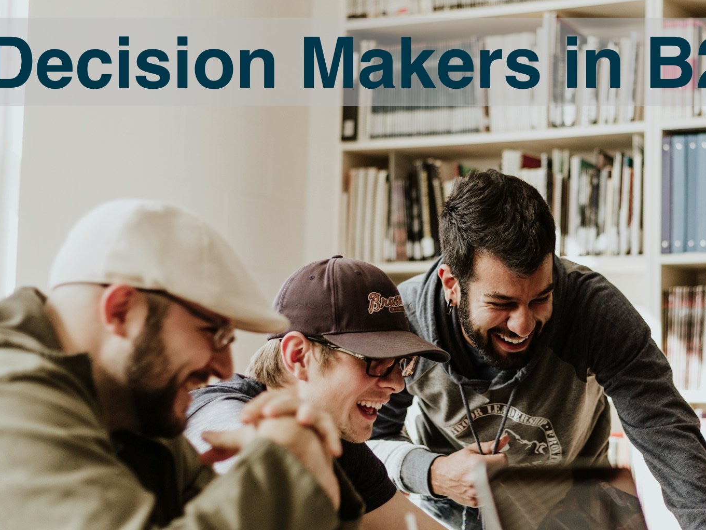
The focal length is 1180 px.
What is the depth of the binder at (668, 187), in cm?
325.2
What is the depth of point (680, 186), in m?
3.240
